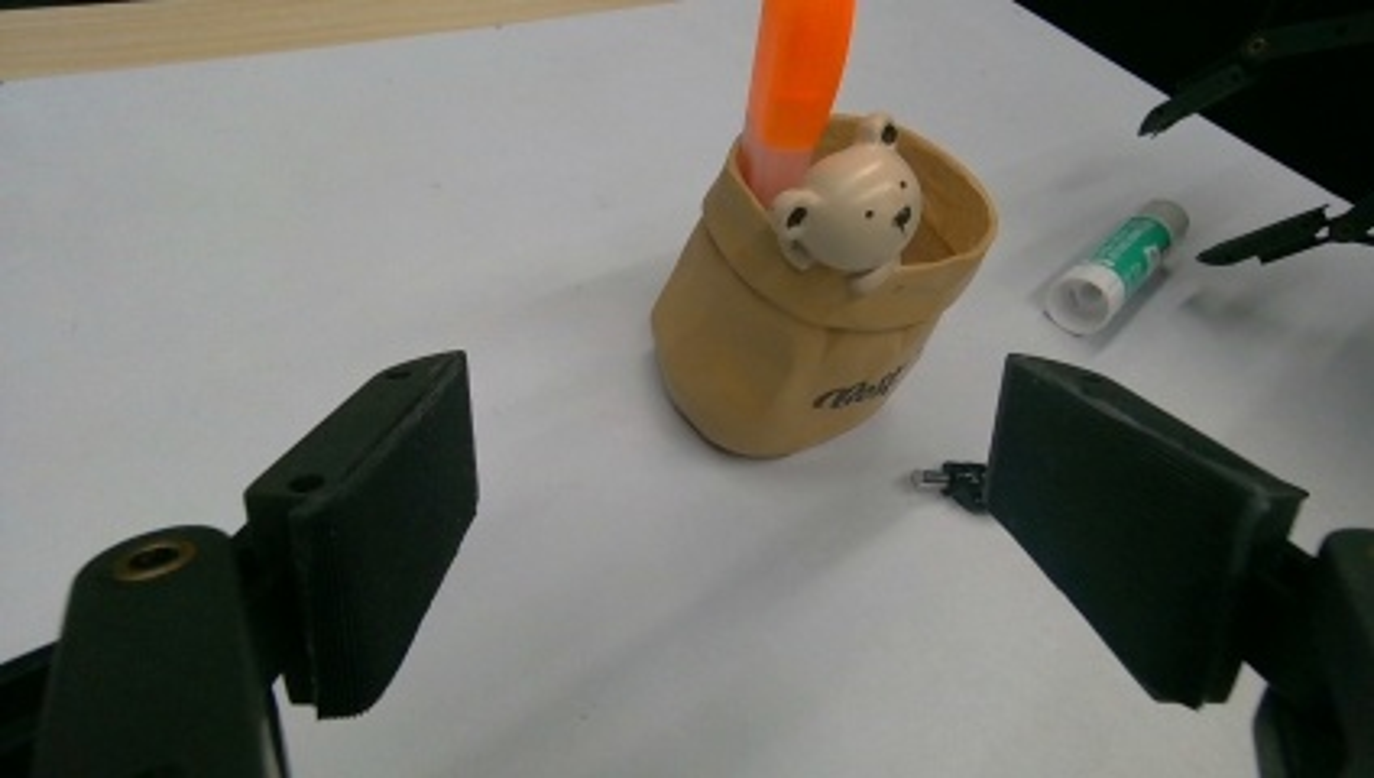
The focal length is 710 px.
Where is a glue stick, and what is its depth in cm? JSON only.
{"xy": [1090, 293], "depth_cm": 28.1}
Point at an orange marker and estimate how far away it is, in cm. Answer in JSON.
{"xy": [789, 89], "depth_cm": 15.4}
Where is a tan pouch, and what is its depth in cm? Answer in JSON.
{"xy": [789, 351], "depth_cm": 18.0}
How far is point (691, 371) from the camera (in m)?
0.20
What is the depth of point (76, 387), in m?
0.19
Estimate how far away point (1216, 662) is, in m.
0.07
